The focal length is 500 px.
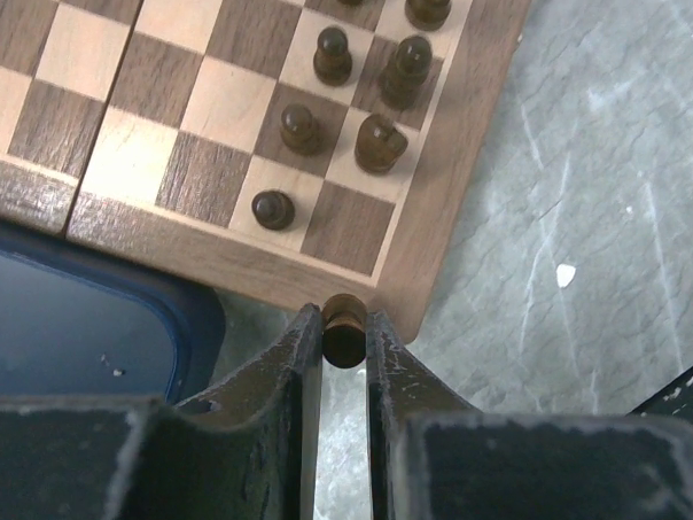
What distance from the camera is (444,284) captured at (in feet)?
0.73

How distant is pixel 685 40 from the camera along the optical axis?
22.3cm

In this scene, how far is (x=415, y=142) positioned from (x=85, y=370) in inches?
6.74

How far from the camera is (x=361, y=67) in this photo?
196mm

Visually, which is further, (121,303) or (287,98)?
(121,303)

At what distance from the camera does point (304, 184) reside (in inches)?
7.73

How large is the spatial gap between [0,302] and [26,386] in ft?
0.12

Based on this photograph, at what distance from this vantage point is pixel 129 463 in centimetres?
3.4

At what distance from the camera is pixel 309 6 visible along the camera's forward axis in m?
0.20

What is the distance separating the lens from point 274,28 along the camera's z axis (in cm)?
19.5

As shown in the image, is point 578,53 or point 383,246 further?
point 578,53

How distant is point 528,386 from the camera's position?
22.6 cm

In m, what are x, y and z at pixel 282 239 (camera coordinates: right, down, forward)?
(-0.025, -0.008, 0.197)

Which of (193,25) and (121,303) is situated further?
(121,303)

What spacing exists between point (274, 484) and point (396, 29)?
180mm

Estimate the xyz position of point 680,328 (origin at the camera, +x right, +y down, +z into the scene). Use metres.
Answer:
(0.159, 0.033, 0.226)

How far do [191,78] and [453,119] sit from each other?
0.343 ft

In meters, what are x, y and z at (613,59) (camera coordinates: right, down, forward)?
(0.124, -0.093, 0.223)

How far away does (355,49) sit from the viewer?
0.642 feet

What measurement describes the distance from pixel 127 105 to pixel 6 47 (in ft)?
0.16

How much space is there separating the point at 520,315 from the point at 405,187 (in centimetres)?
8.3
